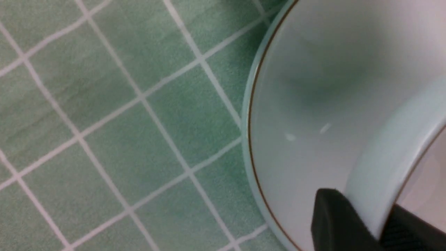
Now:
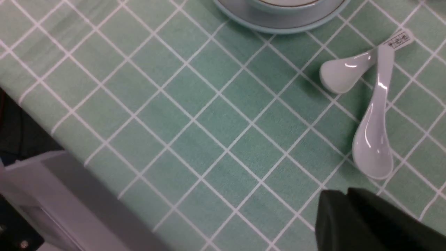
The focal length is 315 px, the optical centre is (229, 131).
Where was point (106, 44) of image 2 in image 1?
[34, 208]
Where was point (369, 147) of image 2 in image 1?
out of view
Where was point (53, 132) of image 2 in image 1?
out of view
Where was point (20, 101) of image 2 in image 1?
out of view
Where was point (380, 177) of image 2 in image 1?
out of view
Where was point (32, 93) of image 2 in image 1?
out of view
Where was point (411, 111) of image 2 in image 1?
out of view
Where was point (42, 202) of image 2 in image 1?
out of view
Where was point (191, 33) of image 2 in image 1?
[199, 222]
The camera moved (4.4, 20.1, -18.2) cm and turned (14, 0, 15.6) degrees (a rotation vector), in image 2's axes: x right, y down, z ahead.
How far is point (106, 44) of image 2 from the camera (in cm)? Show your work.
In image 1: (34, 208)
Lens distortion: small
Corrected for the turn = (34, 208) rotated by (-14, 0, -15.6) degrees = (53, 354)
Disparity in y = 354 - 44 = 310 px
Pixels from centre = 354 - 131 = 223 px
Depth = (focal length * move down - pixels from centre * move ahead) / disparity = (315 * 20.1 - 223 * (-18.2)) / 310 = (6331.5 - (-4058.6)) / 310 = 10390.1 / 310 = 33.5 cm
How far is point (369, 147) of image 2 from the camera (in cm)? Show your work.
In image 1: out of view, so can't triangulate
Depth by eye ~ 32.2 cm
